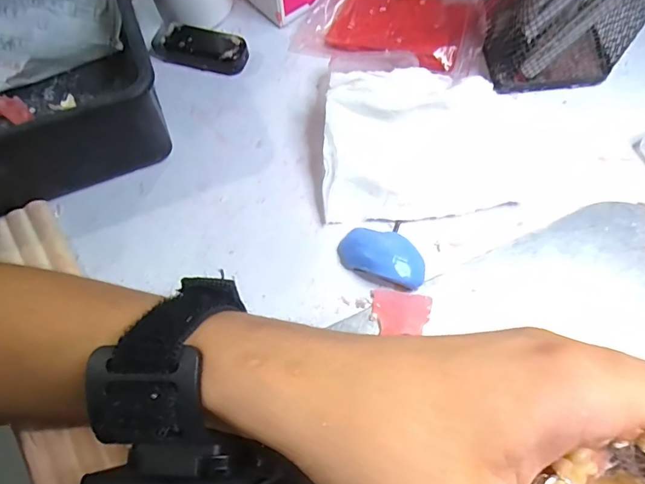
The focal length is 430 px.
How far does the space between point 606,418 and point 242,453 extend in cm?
12.3

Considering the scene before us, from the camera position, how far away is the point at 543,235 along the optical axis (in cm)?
23.3

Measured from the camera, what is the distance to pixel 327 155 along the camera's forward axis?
9.23 inches

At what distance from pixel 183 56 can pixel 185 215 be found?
0.11m

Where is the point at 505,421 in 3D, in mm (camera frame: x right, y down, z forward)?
(47, 47, 112)

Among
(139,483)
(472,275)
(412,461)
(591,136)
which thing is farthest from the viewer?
(591,136)

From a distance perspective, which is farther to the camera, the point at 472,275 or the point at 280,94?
the point at 280,94

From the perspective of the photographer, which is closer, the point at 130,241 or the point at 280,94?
the point at 130,241

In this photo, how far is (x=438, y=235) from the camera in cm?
23.6

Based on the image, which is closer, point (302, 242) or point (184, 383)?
point (184, 383)

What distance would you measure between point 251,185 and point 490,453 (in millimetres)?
187

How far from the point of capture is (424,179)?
9.23 inches

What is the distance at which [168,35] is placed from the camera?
0.28 metres

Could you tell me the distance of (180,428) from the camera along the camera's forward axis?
131 millimetres

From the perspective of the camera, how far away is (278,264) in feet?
0.77

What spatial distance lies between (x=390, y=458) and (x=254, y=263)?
0.14 m

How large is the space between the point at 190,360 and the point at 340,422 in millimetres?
48

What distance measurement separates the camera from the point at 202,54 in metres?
0.28

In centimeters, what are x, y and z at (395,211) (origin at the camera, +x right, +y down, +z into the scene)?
(3.9, -1.6, 23.6)

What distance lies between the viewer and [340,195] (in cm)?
23.5

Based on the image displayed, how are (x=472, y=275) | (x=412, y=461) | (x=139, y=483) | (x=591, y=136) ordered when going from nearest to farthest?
(x=412, y=461)
(x=139, y=483)
(x=472, y=275)
(x=591, y=136)

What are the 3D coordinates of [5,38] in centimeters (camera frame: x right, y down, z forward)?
(-20.5, -13.1, 28.1)

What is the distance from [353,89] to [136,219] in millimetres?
142
